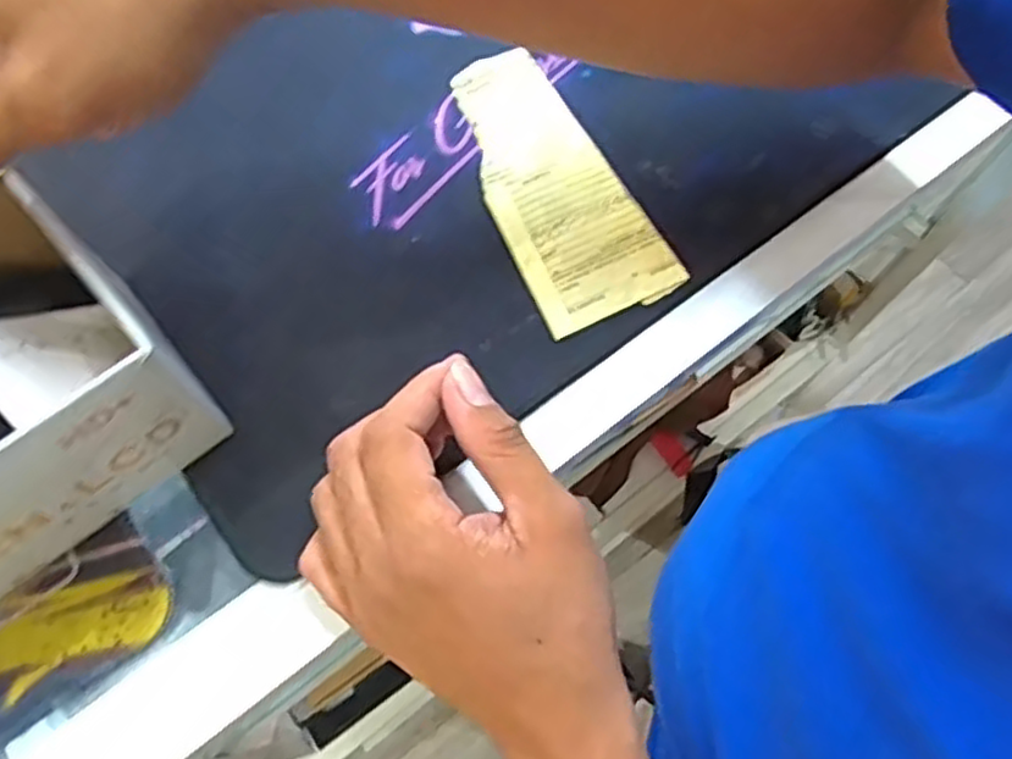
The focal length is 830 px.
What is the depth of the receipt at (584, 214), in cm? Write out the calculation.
Opposite edges: (495, 54), (623, 312)
Actual size ≈ 14.1 cm
Size in pixels = sqrt((623 - 495)^2 + (312 - 54)^2) = 288 px
Depth = focal length * actual size / size in pixels = 830 * 14.1 / 288 = 40.6 cm
